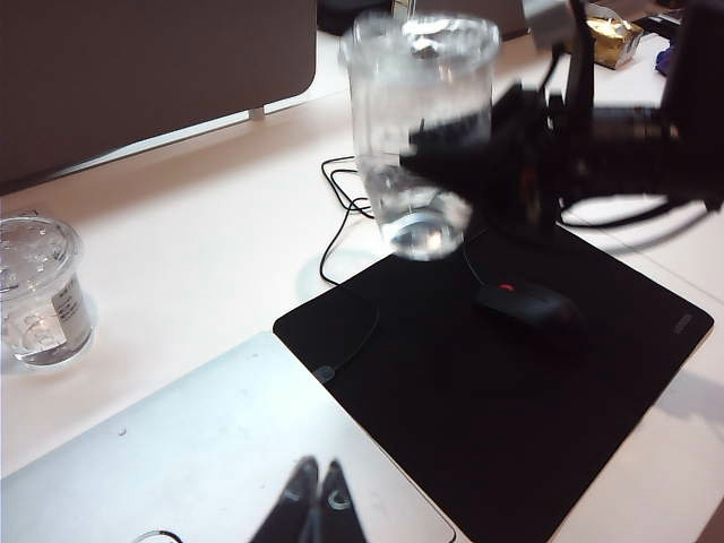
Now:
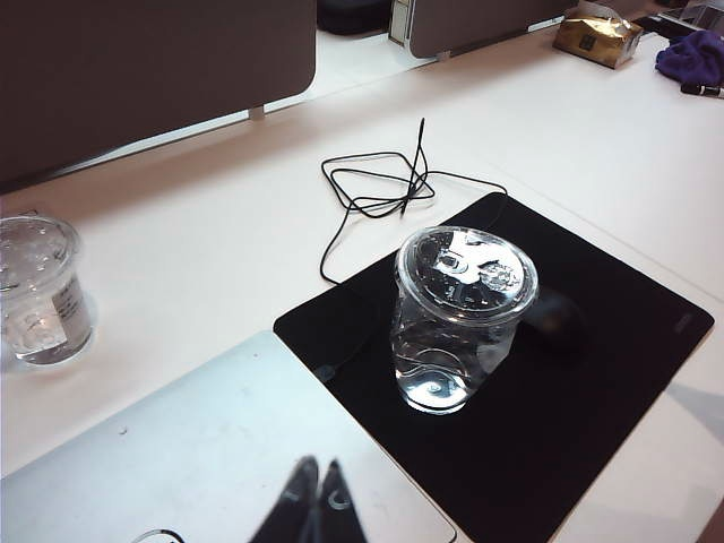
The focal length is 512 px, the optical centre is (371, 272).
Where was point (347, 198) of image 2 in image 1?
[347, 199]
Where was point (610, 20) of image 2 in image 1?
[610, 21]
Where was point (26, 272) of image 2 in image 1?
[26, 272]
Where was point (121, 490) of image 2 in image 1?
[120, 490]
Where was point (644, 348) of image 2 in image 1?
[644, 349]
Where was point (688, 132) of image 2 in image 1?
hidden
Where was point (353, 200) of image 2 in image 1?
[353, 201]
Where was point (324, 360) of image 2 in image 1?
[323, 361]
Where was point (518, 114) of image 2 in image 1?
hidden
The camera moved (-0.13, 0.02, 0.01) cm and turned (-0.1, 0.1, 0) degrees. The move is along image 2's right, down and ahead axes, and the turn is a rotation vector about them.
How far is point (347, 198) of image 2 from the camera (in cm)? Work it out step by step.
Same point in image 1: (347, 199)
Lens distortion: small
With the camera's turn undone = (347, 199) rotated by (0.1, -0.1, 0) degrees = (346, 198)
Disparity in x = 346 − 347 = -1 px, too small to triangulate
Depth by eye ≈ 63.9 cm
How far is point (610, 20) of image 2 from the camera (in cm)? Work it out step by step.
Same point in image 1: (610, 21)
Lens distortion: small
With the camera's turn undone = (610, 21) rotated by (0.1, -0.1, 0) degrees = (609, 20)
Disparity in x = 609 − 610 = -1 px, too small to triangulate
Depth by eye ≈ 98.4 cm
